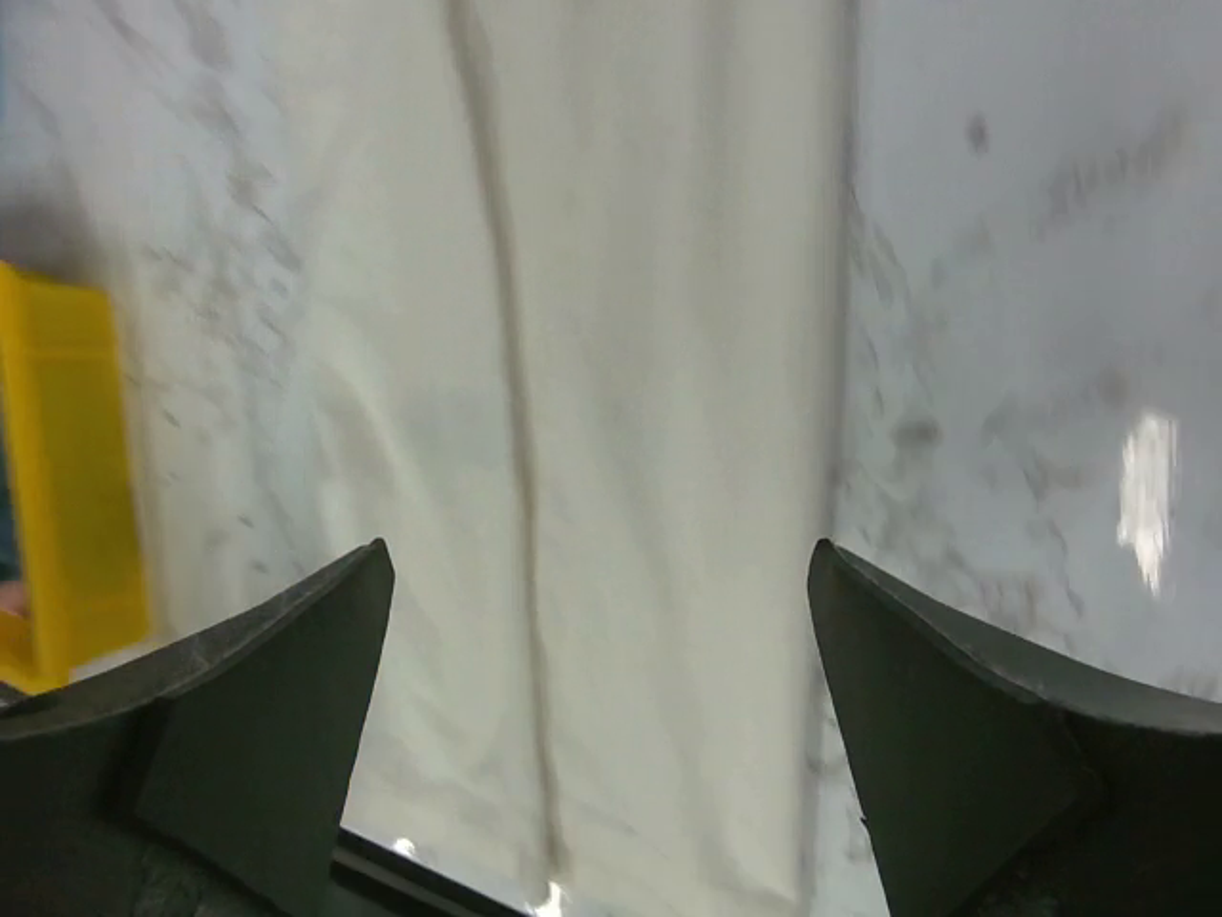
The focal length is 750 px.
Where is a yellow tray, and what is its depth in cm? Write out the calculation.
Position in the image: (62, 396)
Endpoints: (74, 287), (74, 667)
Span in pixels = 667 - 287 = 380 px
Physical span: about 21.7 cm
Distance from the camera = focal length * physical span / span in pixels = 750 * 21.7 / 380 = 42.8 cm
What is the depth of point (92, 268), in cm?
44.3
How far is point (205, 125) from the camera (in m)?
0.369
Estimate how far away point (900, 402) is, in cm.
22.2
